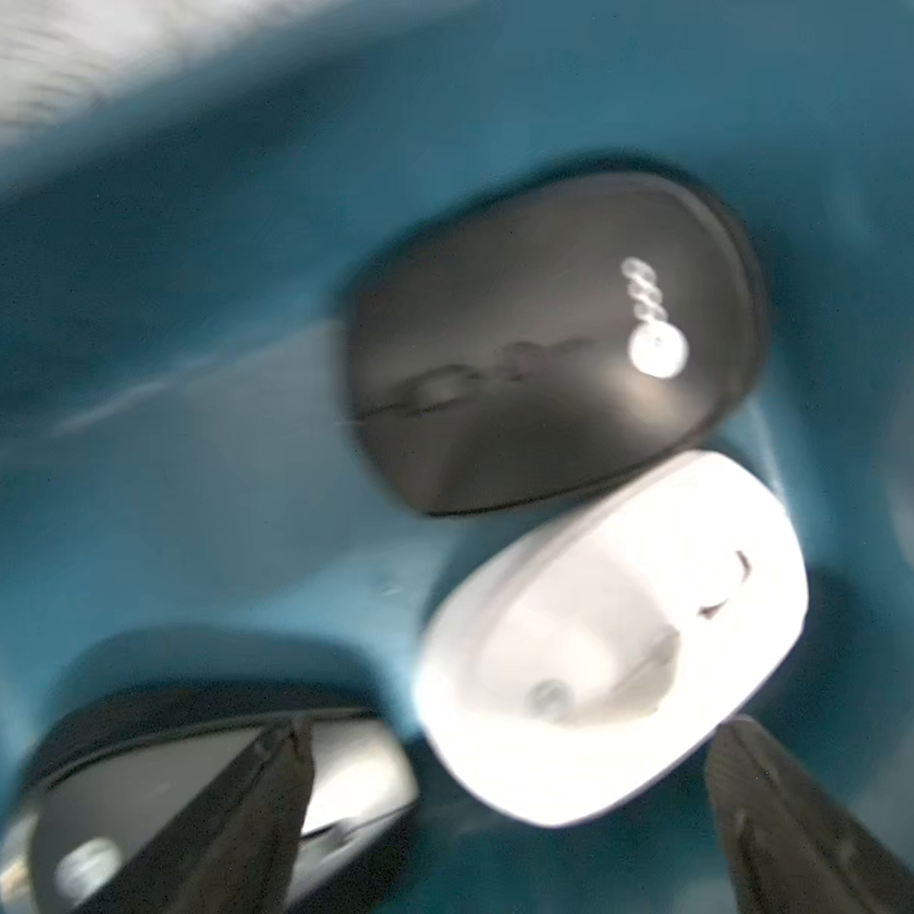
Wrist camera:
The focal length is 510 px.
- Within 33 mm, is the end effector aimed at the black mouse at (557, 334)? Reply YES or NO.
- NO
- Would the hand remain short of the black mouse at (557, 334) following a 70 mm forward move along its axis? Reply YES or NO.
- NO
